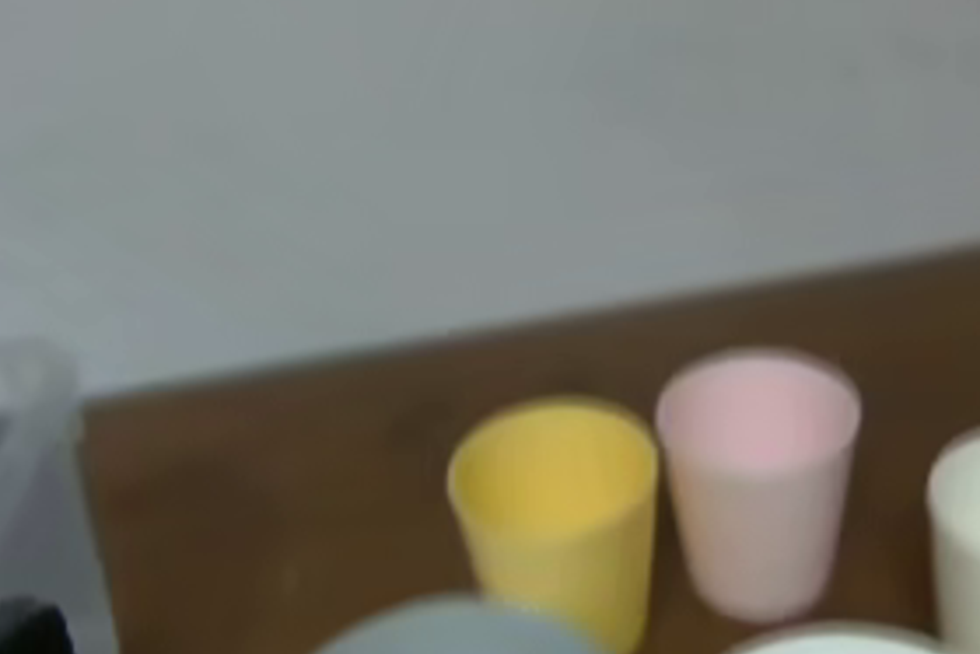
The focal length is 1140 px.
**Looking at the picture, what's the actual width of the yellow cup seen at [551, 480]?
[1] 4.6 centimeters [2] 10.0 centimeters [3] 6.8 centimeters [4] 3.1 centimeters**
3

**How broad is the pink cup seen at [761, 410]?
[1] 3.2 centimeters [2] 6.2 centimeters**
2

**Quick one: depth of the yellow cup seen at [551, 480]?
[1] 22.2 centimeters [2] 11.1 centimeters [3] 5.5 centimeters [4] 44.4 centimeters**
4

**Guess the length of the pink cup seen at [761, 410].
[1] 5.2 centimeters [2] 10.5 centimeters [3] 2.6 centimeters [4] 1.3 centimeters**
2

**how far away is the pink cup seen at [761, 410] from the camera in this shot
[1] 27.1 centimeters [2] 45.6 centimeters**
2

